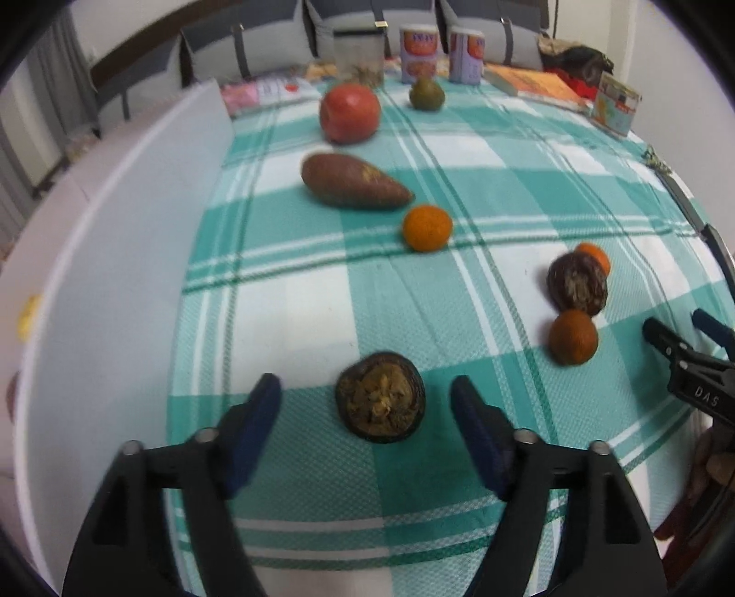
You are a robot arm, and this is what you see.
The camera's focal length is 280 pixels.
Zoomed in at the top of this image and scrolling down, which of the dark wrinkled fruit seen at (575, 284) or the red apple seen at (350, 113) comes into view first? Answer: the red apple
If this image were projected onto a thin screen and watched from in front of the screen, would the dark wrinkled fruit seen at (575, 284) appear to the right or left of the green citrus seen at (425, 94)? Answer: right
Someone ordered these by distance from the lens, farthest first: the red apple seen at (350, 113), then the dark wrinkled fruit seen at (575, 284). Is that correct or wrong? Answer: correct
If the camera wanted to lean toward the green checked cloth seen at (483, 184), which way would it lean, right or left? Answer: right
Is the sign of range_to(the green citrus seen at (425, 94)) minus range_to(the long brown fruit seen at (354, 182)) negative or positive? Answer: positive
